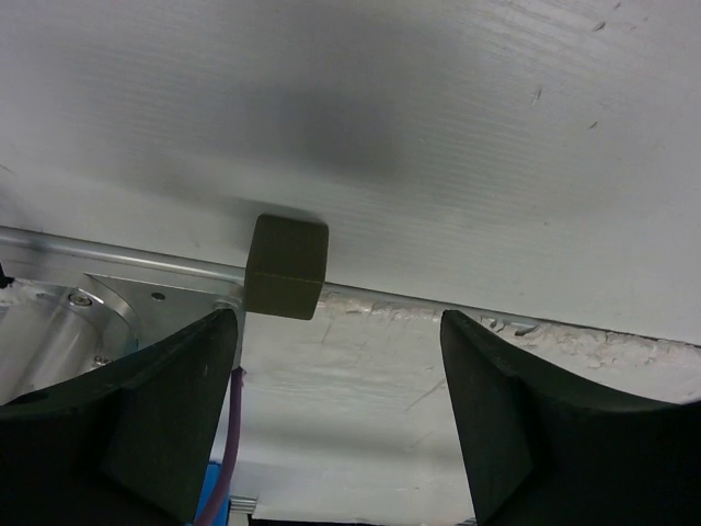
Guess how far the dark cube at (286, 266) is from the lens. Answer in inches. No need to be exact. 6 inches
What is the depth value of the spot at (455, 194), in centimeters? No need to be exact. 16 centimeters
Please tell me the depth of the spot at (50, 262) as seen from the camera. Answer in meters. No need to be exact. 0.18 meters
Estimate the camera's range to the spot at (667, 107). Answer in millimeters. 135 millimeters
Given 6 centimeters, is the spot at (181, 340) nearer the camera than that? no
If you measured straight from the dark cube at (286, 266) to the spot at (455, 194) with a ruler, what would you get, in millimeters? 69 millimeters
